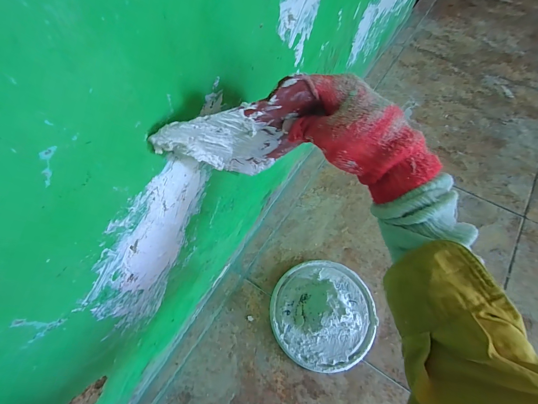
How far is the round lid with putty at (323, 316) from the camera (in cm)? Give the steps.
Edges: (323, 260), (323, 373)
Actual span ≈ 18.8 cm
Span in the image = 373 - 260 = 113 px
Focal length ≈ 280 px
Depth = focal length × actual span / span in the image = 280 × 18.8 / 113 = 46.6 cm
